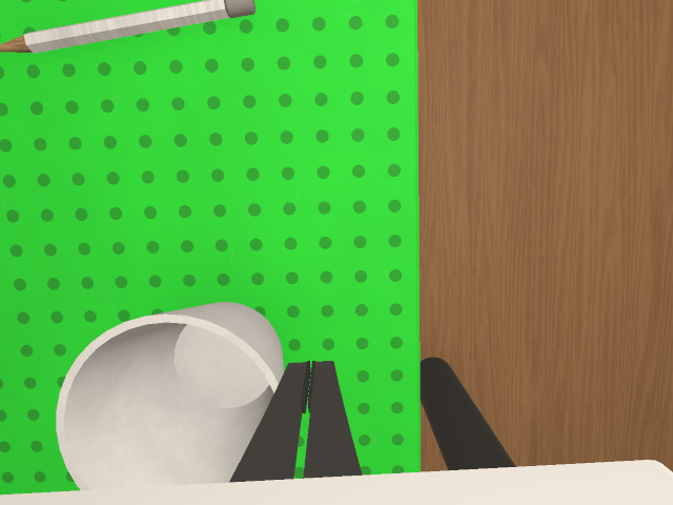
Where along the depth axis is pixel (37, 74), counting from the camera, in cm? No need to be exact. 23 cm, roughly.
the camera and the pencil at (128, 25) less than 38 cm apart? yes
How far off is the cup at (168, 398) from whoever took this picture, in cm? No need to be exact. It's about 23 cm away.
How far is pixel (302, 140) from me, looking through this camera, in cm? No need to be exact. The depth is 23 cm.
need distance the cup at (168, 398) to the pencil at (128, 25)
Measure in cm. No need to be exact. Around 18 cm.
